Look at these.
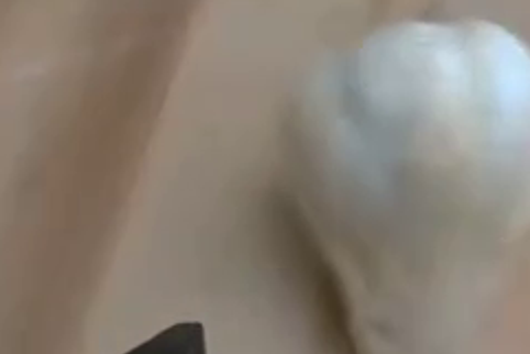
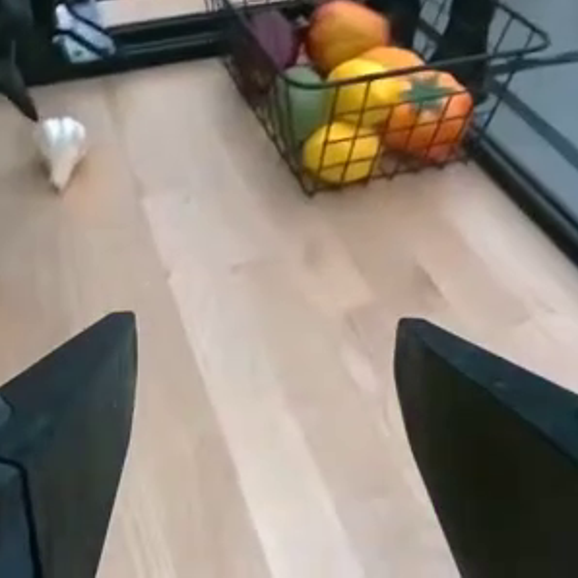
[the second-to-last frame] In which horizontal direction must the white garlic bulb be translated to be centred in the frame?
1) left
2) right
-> 1)
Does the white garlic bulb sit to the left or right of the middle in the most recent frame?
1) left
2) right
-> 1)
